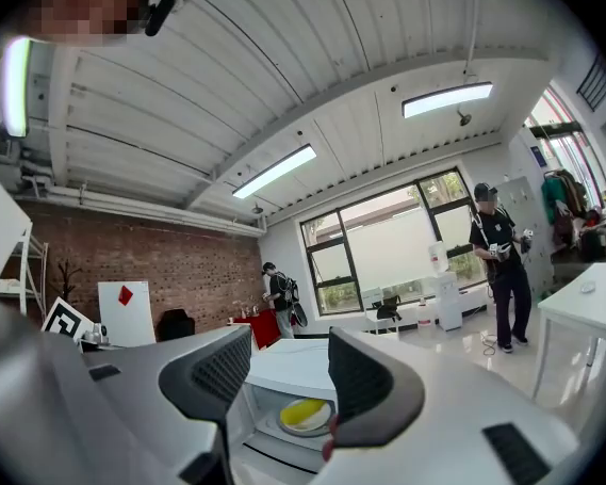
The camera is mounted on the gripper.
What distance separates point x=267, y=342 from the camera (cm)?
~246.3 centimeters.
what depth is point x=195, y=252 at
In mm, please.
~2523 millimeters.
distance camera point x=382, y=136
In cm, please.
~202.3 centimeters.
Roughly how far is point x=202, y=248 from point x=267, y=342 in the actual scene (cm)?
~208.1 centimeters.
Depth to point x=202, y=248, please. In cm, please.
~267.3 centimeters.
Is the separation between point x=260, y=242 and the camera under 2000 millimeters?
No.
